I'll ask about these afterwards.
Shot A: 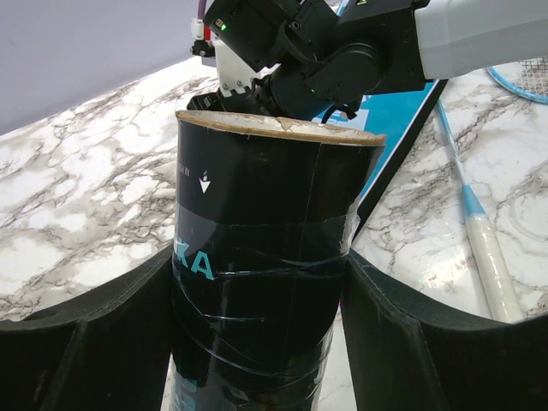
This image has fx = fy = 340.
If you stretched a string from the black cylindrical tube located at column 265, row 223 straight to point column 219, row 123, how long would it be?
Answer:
3.1 cm
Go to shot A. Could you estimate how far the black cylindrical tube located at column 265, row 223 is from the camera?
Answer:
9.6 cm
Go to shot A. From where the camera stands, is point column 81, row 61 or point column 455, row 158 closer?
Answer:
Point column 455, row 158
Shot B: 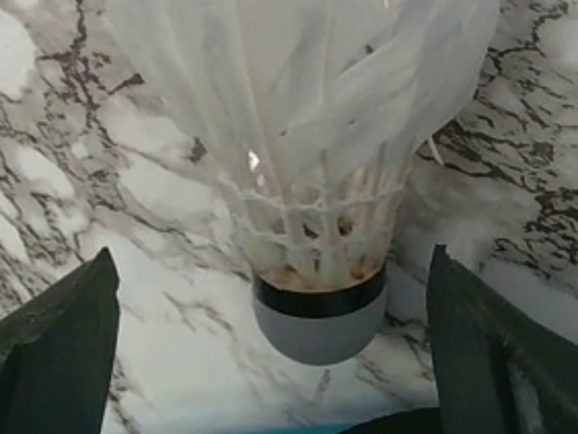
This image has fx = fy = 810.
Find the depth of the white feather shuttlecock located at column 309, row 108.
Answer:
11.4 cm
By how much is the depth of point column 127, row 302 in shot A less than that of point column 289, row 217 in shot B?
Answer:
5.0 cm
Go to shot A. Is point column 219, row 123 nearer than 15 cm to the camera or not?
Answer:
Yes
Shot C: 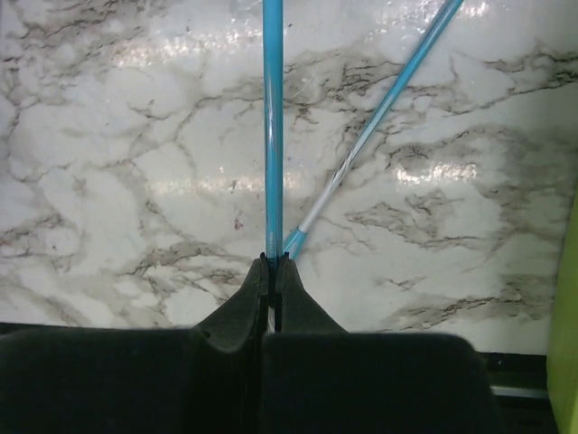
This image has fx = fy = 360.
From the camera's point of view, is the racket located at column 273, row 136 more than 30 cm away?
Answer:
No
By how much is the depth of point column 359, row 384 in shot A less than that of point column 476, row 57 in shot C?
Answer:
9.1 cm
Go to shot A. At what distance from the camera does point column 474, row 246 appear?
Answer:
37.0 cm
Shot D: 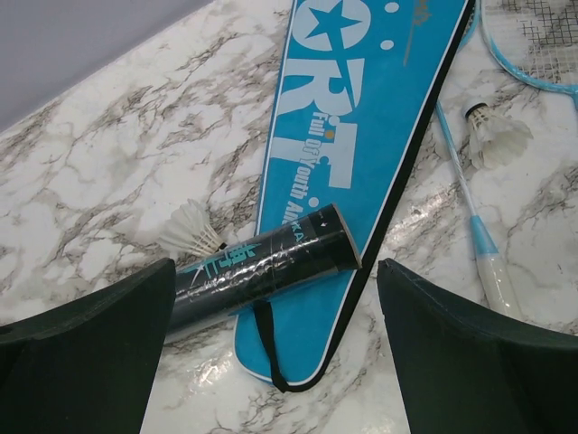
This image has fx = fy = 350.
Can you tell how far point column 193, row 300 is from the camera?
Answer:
32.8 cm
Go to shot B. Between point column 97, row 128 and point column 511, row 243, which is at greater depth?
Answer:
Point column 97, row 128
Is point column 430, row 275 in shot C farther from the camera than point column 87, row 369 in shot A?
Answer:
Yes
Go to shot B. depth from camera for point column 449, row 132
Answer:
15.6 cm
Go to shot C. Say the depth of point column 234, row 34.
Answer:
21.4 cm
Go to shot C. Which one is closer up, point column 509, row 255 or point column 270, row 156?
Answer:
Point column 270, row 156
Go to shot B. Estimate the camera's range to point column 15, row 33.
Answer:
20.3 cm
